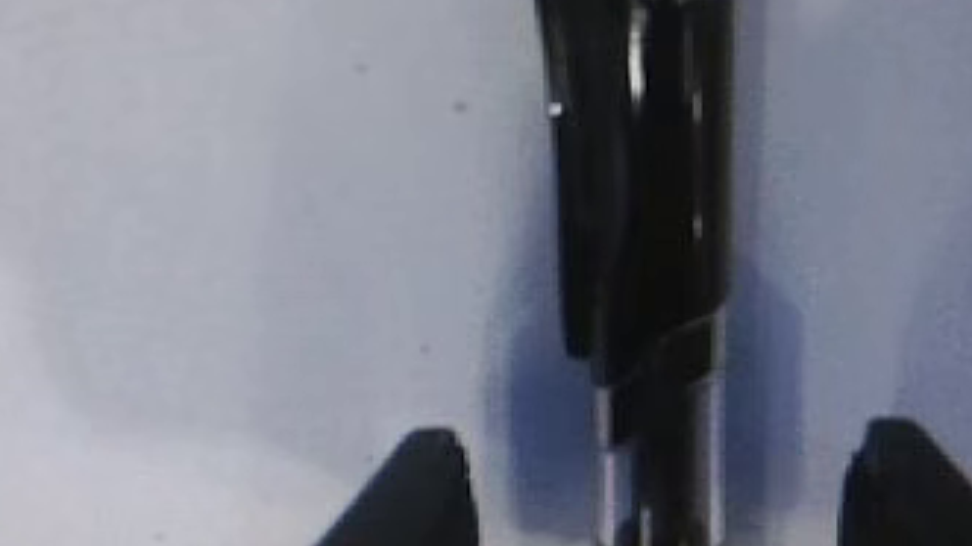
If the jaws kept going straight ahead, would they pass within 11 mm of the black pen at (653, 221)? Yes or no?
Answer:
No
